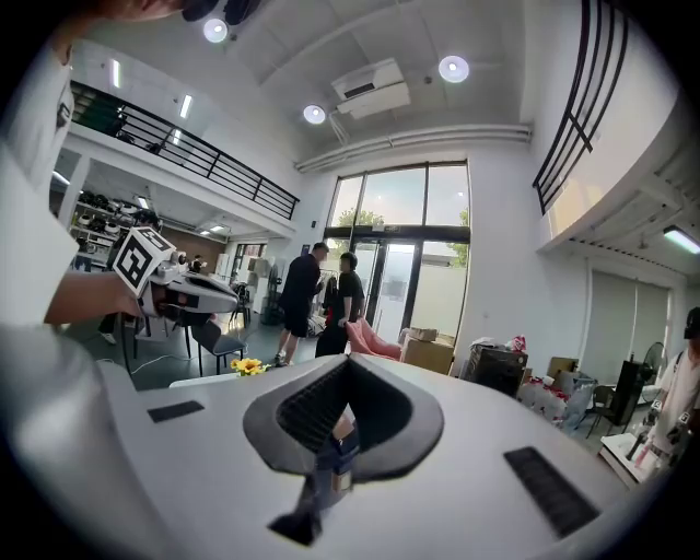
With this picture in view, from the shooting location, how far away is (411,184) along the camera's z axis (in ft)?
11.43

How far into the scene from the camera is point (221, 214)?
402.1 centimetres

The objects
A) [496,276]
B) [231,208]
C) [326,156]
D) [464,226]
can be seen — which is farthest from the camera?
[326,156]

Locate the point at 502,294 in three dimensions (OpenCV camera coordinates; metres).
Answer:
(2.423, 0.315, 2.083)

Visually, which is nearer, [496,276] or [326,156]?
[496,276]

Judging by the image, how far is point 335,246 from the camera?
4.28 metres

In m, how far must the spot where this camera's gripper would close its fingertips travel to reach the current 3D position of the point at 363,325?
2.18

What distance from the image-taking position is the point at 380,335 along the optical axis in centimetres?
328.3

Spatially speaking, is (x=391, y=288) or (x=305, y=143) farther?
(x=305, y=143)

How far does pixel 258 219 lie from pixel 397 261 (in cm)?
360.5

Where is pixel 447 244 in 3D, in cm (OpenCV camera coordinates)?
(188.6, -59.0, 290.9)

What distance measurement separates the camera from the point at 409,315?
9.950ft

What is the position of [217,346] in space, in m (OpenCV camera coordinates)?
(-1.256, 0.674, 1.254)

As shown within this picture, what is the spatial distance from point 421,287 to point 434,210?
1627mm

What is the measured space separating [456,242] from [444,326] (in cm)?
157.1

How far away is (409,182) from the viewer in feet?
11.55

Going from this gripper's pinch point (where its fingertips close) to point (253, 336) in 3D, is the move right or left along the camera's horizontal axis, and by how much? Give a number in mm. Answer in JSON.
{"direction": "left", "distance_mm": 1820}

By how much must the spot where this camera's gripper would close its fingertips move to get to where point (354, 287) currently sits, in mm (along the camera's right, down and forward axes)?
(66, 92, 1876)

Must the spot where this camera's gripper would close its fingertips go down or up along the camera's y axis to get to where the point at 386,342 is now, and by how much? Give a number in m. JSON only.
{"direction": "down", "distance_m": 0.869}

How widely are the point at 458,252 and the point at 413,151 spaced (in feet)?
8.45

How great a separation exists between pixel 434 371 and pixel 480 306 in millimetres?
1429

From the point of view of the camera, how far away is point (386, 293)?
3.36 meters

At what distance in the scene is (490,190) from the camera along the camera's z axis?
92.31 inches

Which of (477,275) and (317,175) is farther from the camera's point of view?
(317,175)

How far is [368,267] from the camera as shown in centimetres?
367.8

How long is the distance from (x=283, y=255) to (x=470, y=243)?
15.413 feet

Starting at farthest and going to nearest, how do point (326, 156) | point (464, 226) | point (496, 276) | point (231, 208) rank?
1. point (326, 156)
2. point (231, 208)
3. point (464, 226)
4. point (496, 276)
